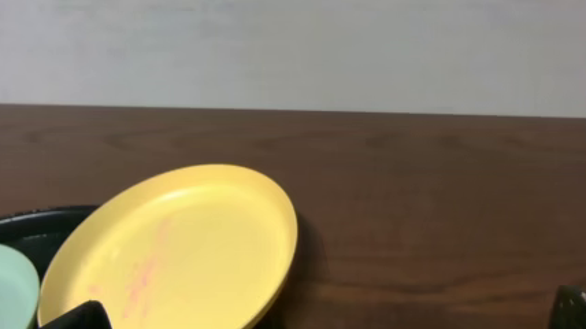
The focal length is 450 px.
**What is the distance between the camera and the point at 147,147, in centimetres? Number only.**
55.1

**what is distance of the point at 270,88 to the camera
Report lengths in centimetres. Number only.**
62.2

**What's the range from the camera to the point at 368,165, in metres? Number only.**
0.493

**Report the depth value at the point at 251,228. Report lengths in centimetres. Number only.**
35.7

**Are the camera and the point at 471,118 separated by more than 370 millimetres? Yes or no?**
yes

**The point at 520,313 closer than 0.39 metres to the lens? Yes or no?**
yes

